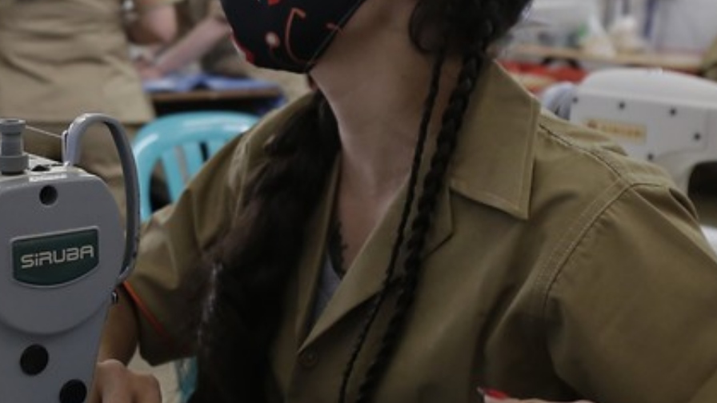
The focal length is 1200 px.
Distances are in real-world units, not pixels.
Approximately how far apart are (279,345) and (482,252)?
0.29 m

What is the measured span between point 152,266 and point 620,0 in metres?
5.71

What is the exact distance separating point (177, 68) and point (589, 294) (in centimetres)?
318

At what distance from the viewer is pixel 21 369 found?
932 millimetres

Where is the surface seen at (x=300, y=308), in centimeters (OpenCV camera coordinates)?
(-6, 12, 132)

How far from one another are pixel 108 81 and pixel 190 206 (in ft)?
6.25

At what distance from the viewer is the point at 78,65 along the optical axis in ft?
10.7

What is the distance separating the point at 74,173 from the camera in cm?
92

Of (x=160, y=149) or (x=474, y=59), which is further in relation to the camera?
(x=160, y=149)

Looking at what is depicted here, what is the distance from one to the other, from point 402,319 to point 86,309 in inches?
14.2

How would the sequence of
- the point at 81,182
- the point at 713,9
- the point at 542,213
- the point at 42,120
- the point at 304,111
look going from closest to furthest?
the point at 81,182 → the point at 542,213 → the point at 304,111 → the point at 42,120 → the point at 713,9

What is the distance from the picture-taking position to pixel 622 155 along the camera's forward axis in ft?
3.93

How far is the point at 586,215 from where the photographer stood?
1108 millimetres

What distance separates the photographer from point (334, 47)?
1.26 m

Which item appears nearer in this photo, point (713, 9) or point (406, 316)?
point (406, 316)

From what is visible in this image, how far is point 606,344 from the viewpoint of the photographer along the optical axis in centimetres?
106

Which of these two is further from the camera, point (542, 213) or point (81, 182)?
point (542, 213)

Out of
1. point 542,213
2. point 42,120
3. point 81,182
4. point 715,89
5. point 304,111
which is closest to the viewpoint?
point 81,182

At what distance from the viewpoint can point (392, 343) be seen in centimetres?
120

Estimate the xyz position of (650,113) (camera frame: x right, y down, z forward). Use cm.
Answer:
(52, -16, 220)

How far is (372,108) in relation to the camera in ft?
4.20

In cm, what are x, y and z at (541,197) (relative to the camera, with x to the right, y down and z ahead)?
(17, 0, 114)

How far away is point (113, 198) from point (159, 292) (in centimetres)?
54
